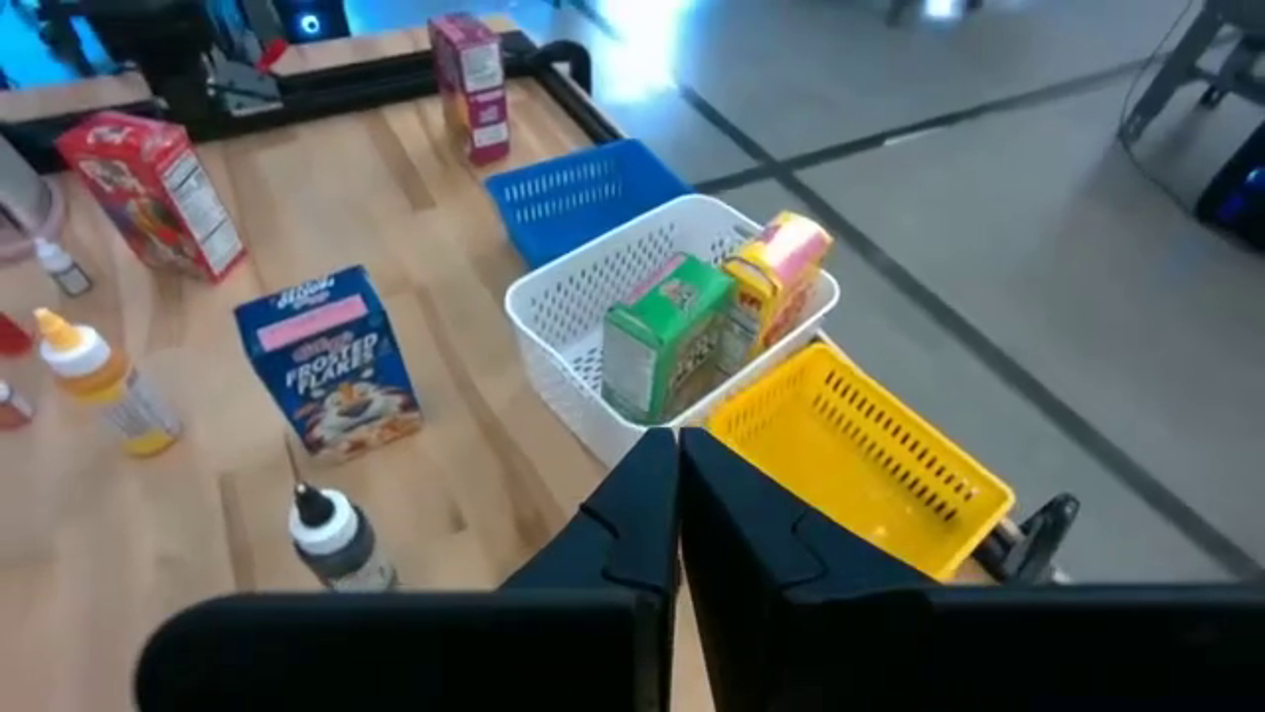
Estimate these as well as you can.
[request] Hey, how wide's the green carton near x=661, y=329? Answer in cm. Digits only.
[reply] 10.0
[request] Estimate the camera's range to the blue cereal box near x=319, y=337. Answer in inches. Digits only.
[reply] 13.6
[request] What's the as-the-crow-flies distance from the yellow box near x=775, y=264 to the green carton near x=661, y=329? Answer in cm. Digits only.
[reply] 8.7
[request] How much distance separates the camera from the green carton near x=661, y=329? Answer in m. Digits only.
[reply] 0.342
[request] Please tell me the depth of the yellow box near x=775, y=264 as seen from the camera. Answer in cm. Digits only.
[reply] 37.7
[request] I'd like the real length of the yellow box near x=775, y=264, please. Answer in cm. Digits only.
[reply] 11.0
